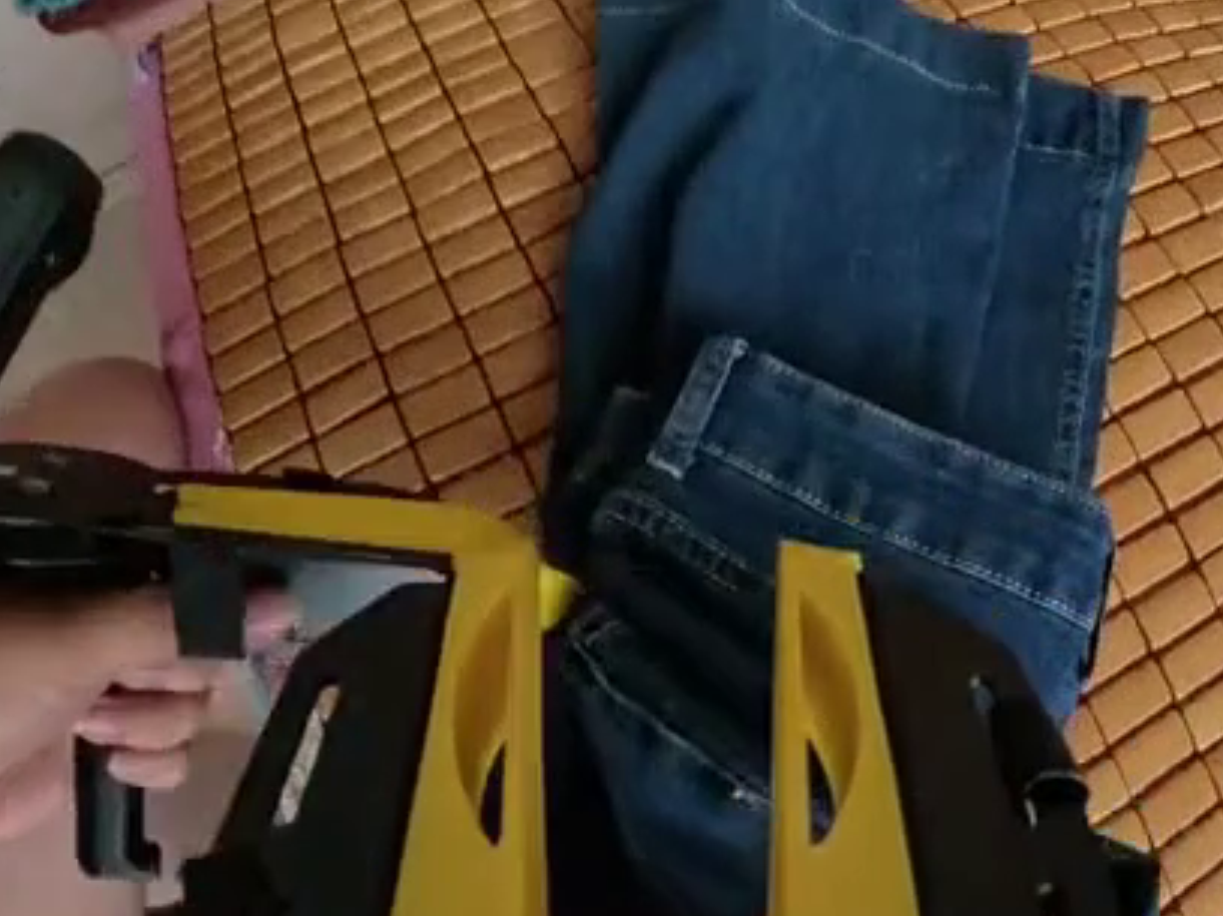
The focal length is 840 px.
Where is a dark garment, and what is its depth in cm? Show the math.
Position in the image: (839, 268)
Edge pixels: (559, 422), (1089, 463)
Size in pixels = √((1089 - 559)² + (463 - 422)²) = 532 px
Real size ≈ 22.7 cm
Depth = focal length · real size / size in pixels = 840 · 22.7 / 532 = 35.8 cm
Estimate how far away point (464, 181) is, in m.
0.402
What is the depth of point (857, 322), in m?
0.346
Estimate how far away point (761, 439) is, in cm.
30.4
